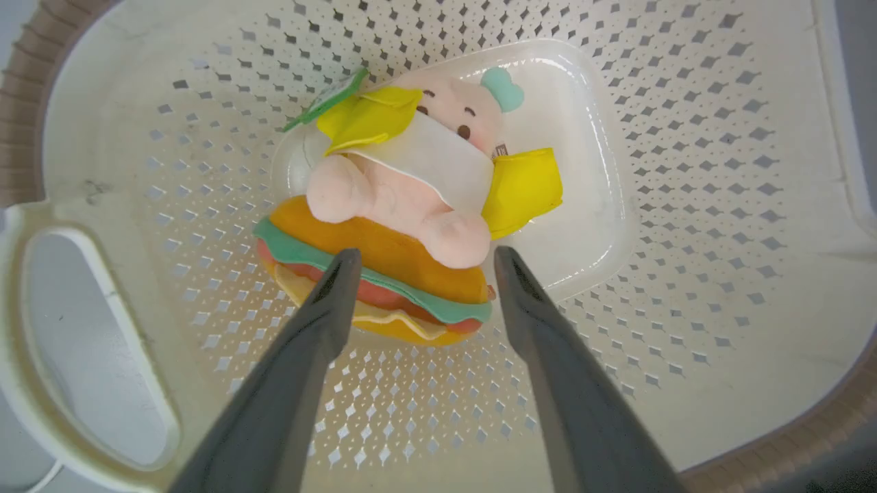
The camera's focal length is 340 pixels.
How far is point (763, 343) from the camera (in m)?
0.14
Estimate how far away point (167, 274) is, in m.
0.15
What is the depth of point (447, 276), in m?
0.18
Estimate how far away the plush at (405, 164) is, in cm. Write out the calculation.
Actual size: about 9.4 cm
Opposite edges: (327, 151), (491, 179)
Size in the image = sqrt((491 - 327)^2 + (179 - 151)^2) = 166 px
Distance from the camera = focal length * actual size / size in the image = 340 * 9.4 / 166 = 19.3 cm
